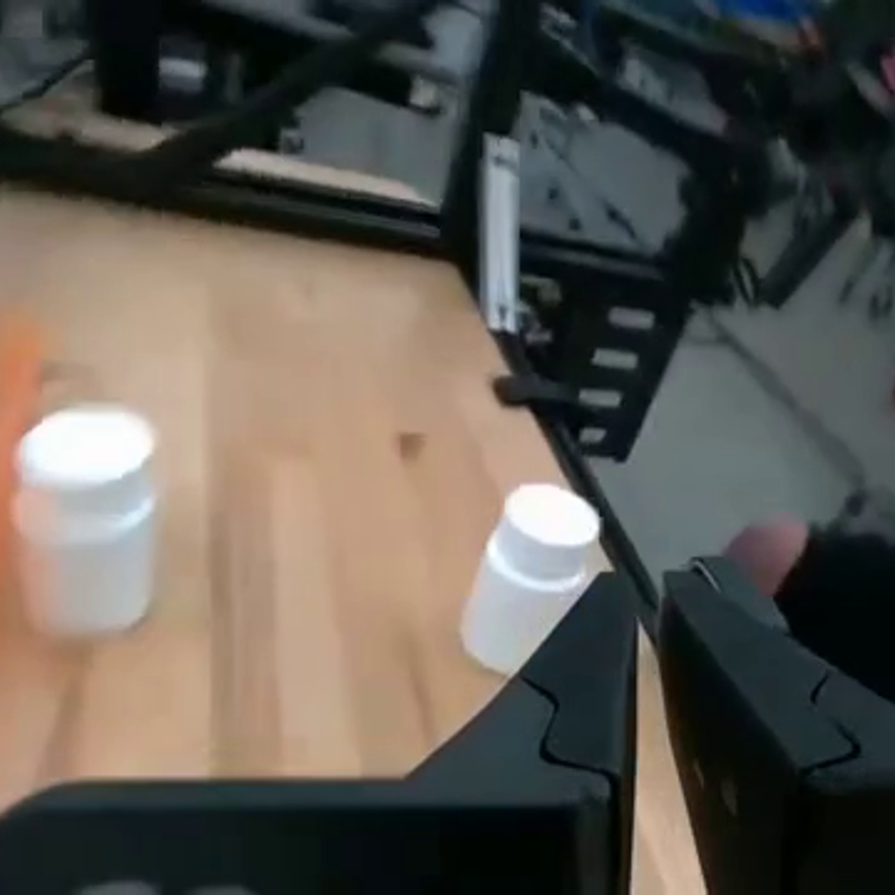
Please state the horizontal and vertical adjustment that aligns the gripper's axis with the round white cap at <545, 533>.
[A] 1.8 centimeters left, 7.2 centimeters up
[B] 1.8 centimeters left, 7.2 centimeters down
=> B
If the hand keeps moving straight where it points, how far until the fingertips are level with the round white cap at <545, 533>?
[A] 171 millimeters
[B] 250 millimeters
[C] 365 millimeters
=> A
